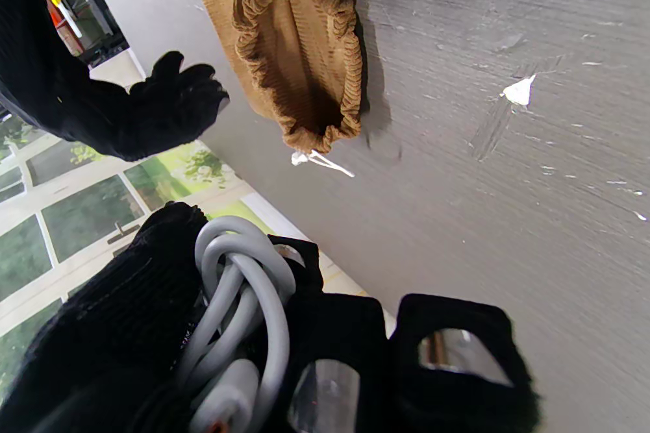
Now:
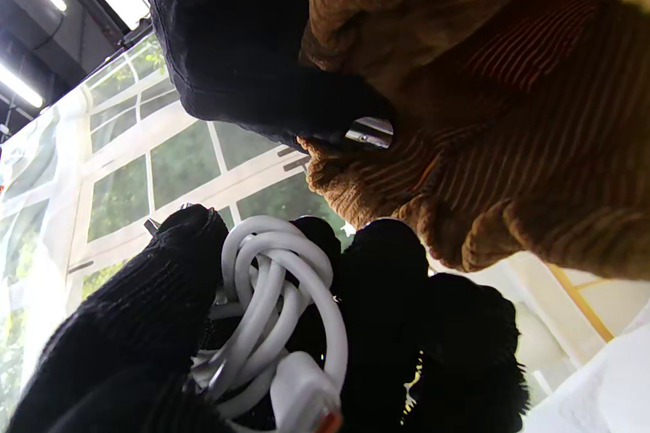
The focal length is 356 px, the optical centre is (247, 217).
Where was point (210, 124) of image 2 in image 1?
[41, 221]
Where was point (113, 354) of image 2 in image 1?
on the gripper
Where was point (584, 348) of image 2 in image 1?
hidden
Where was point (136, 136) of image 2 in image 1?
out of view
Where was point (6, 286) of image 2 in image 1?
out of view
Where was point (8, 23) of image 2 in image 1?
out of view
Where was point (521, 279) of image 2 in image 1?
hidden
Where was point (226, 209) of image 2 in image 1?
[57, 301]
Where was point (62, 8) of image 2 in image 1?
out of view
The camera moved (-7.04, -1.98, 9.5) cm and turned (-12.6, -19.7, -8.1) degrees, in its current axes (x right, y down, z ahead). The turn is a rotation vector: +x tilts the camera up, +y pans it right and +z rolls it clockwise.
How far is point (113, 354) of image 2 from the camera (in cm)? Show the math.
Same point in image 1: it moves with the camera, so can't triangulate
Depth ≈ 6.3 cm
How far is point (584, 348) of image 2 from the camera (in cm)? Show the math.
Same point in image 1: hidden, so can't triangulate
Depth ≈ 36.4 cm
